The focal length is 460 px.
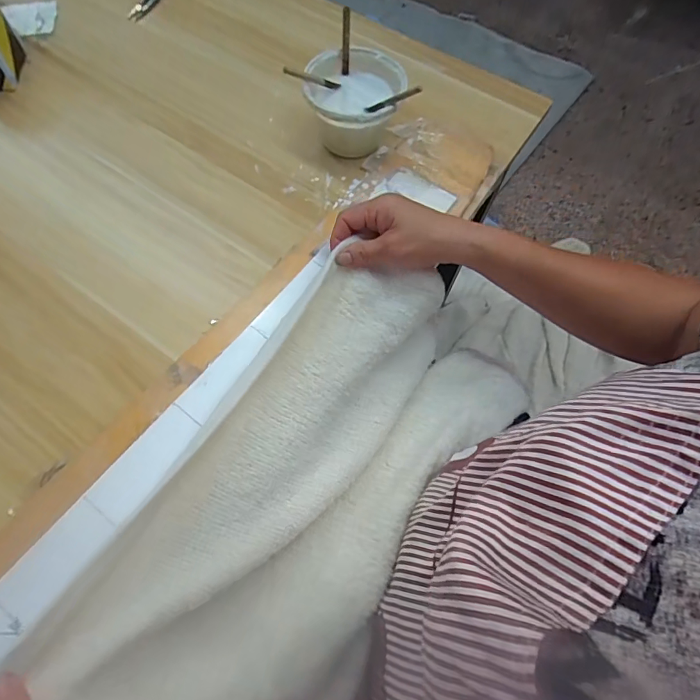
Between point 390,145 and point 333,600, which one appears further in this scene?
point 390,145

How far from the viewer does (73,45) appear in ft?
1.931

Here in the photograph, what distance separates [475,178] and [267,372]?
0.338 m

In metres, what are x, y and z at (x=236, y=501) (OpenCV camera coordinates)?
(-0.091, 0.121, 0.372)

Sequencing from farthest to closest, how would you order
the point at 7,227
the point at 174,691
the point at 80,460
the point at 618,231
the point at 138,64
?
the point at 618,231 > the point at 138,64 > the point at 7,227 > the point at 80,460 > the point at 174,691

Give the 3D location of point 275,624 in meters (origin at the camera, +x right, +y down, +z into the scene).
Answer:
(-0.055, 0.200, 0.344)

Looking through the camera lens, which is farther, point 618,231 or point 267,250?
point 618,231

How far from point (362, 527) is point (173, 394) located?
0.201m

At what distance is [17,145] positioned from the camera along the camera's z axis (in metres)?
0.515

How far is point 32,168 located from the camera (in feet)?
1.647

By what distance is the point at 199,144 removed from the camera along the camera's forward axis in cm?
53.5

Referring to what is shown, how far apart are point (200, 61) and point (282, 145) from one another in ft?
0.590

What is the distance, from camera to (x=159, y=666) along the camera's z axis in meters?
0.317

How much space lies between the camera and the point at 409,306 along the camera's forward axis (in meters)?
0.451

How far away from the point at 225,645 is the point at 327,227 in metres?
0.386

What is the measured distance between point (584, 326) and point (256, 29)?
0.564m

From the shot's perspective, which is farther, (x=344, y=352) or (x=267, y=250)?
(x=267, y=250)

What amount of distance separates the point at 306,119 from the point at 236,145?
9.2 centimetres

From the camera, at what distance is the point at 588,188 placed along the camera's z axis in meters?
1.464

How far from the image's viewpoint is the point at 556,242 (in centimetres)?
138.5

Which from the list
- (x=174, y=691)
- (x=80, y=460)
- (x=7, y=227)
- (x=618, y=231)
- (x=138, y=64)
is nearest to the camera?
(x=174, y=691)

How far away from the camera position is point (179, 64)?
578 mm

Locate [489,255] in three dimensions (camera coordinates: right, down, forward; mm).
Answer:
(125, -86, 418)
